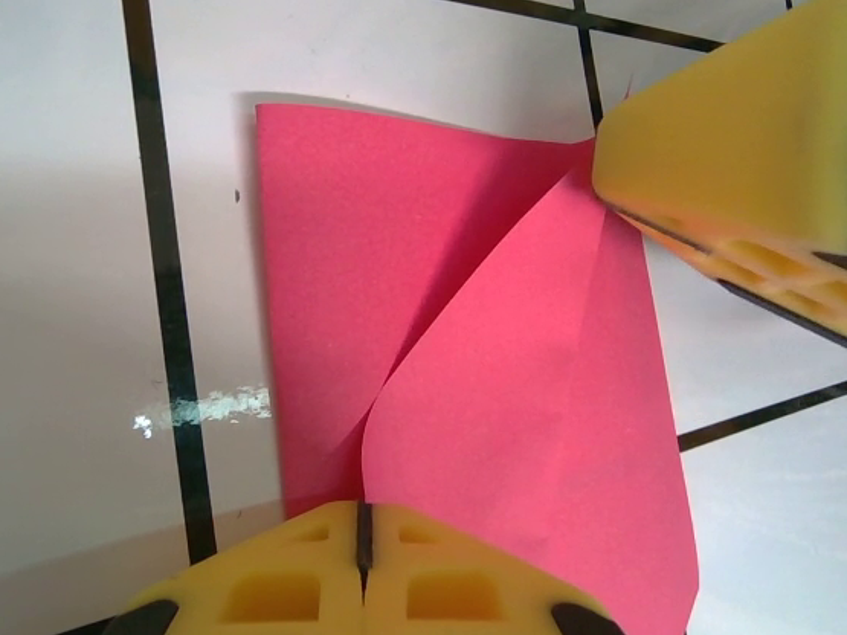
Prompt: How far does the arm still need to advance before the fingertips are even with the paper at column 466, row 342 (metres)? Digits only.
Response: 0.028

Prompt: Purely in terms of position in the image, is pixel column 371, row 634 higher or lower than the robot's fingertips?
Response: lower

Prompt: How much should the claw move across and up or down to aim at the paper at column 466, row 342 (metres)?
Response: right: 0.019, then up: 0.019

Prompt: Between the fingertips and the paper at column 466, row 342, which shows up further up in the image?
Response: the paper at column 466, row 342

